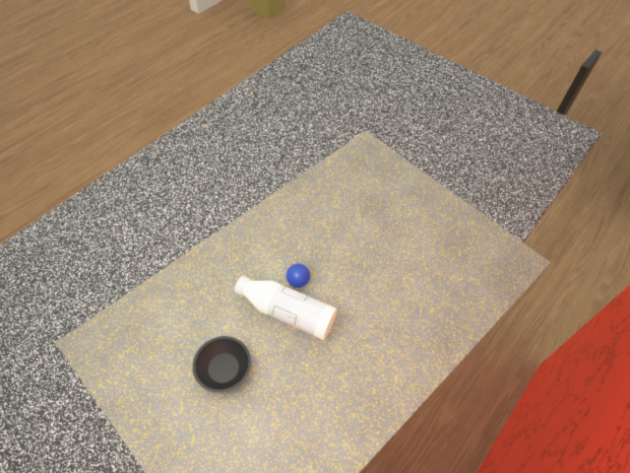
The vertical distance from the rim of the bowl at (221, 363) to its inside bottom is 1.8 cm.
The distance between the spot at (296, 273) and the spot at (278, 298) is 5.9 cm.
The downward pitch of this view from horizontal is 55 deg.
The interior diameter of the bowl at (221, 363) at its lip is 7.6 cm.
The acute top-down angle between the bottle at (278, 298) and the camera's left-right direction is 25 deg.
